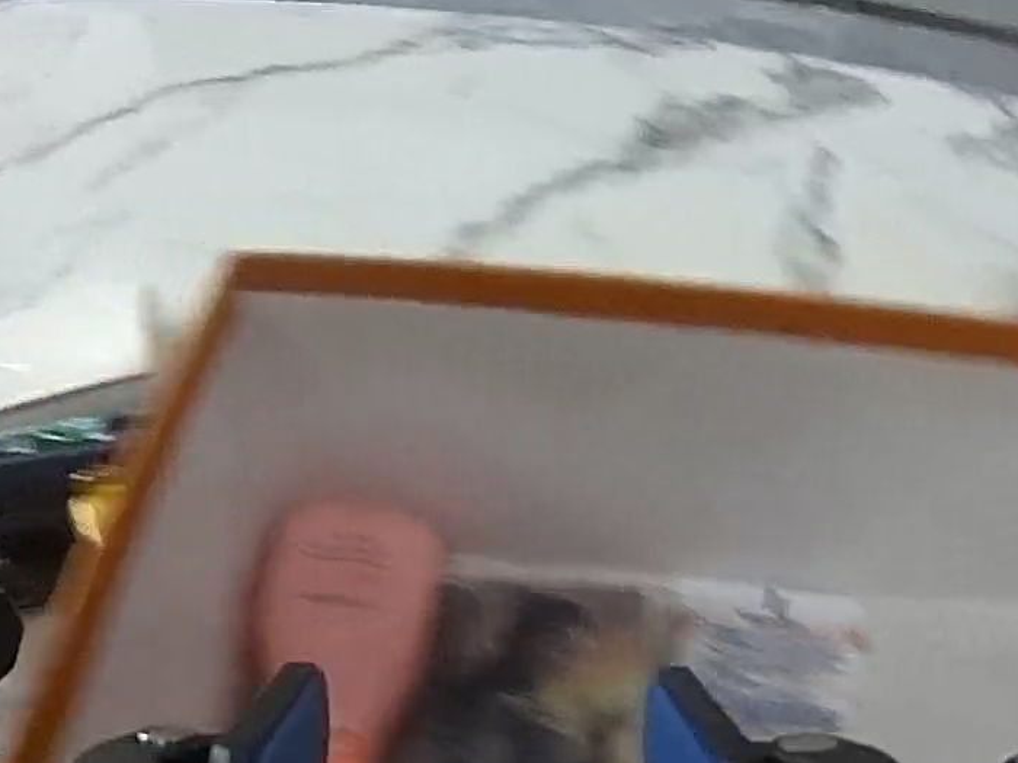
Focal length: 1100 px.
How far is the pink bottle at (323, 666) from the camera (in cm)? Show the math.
True size ≈ 4.3 cm
Edge pixels: (247, 644), (410, 693)
Apparent size = √((410 − 247)² + (693 − 644)²) = 170 px
Distance = focal length × true size ÷ apparent size = 1100 × 4.3 ÷ 170 = 27.8 cm
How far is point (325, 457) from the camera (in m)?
0.29
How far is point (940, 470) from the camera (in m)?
0.26
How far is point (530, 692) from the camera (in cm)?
26.9
